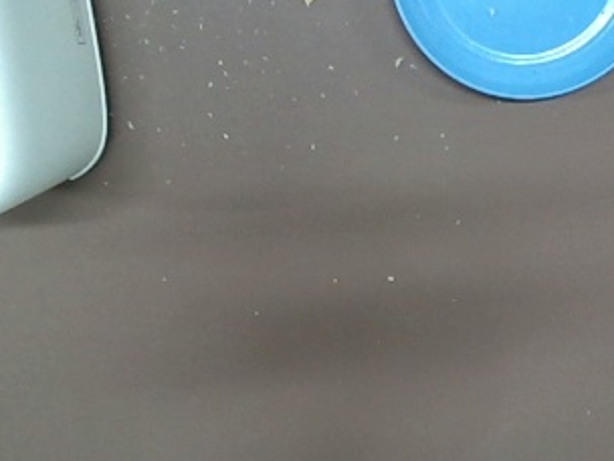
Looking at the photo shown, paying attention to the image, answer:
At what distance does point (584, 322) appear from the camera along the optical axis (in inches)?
24.19

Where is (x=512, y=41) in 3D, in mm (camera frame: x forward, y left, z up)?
(551, -149, 137)

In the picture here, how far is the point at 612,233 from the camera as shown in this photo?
1.943 ft

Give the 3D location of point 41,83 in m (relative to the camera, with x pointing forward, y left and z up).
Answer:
(0.480, 0.154, 0.087)

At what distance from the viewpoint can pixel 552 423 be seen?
2.104ft

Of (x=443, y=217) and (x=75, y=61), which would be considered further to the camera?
(x=443, y=217)

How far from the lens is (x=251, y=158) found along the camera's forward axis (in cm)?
59.9

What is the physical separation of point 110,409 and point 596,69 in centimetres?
46.8

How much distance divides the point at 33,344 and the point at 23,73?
272mm

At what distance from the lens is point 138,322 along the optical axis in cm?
64.4

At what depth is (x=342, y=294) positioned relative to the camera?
624 mm

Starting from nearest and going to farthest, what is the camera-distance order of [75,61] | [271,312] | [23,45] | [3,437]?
1. [23,45]
2. [75,61]
3. [271,312]
4. [3,437]

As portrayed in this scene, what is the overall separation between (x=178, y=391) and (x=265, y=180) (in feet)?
0.626

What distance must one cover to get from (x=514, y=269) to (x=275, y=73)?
238 millimetres

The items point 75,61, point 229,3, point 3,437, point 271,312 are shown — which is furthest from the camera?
point 3,437

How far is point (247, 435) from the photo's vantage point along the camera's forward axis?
665 mm

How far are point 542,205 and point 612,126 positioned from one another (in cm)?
8.1

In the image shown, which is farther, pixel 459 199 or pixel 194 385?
pixel 194 385

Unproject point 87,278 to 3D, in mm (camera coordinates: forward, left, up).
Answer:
(636, 168, -36)

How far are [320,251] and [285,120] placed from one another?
0.105 m

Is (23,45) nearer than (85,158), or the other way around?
(23,45)

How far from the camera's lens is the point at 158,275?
2.072 feet

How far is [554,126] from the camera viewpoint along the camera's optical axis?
573 mm
